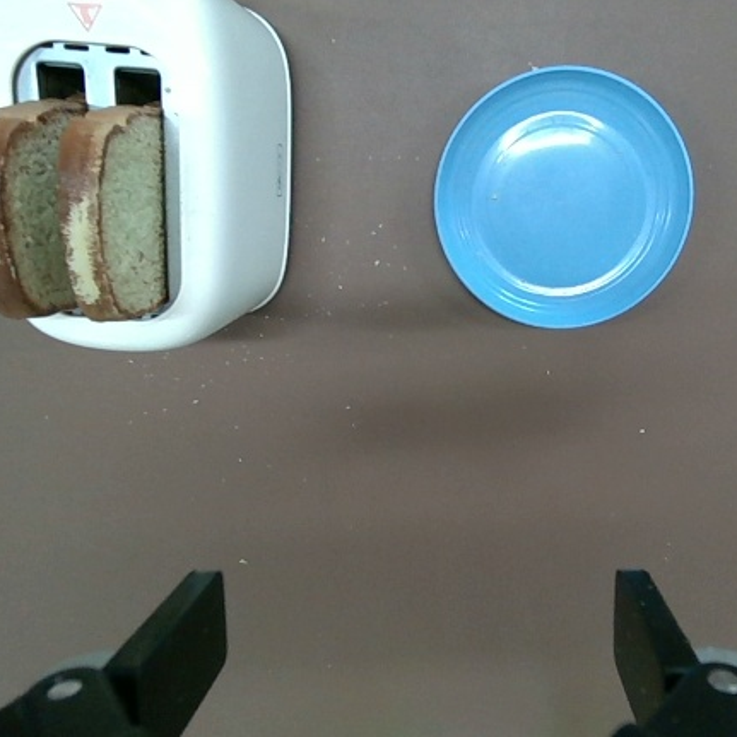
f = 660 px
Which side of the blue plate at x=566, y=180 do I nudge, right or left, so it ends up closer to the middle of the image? Right
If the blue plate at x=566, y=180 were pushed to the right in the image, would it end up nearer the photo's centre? No
